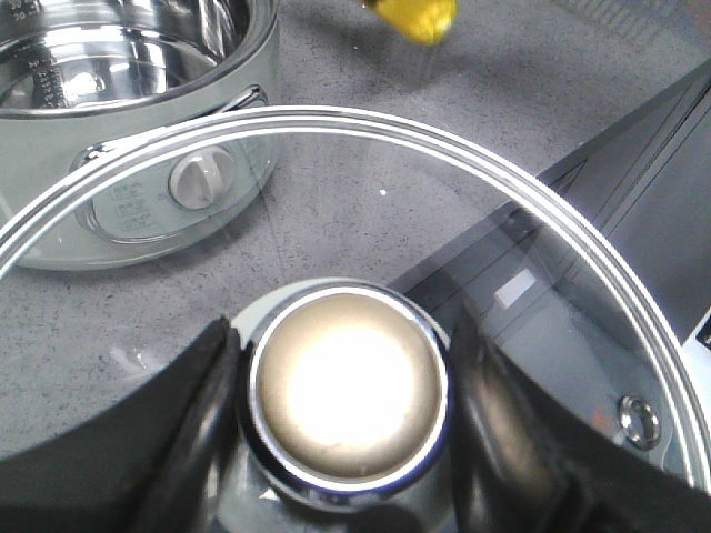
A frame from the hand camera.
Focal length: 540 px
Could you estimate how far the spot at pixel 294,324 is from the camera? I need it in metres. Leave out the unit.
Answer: 0.109
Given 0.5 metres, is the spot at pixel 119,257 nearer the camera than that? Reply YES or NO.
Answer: YES
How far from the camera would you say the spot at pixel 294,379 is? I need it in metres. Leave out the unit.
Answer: 0.104
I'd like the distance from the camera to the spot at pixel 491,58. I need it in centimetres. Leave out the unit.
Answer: 59.1
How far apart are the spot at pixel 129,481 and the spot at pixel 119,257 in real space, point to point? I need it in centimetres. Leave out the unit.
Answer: 28.2
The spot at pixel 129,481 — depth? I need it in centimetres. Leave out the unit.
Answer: 6.4
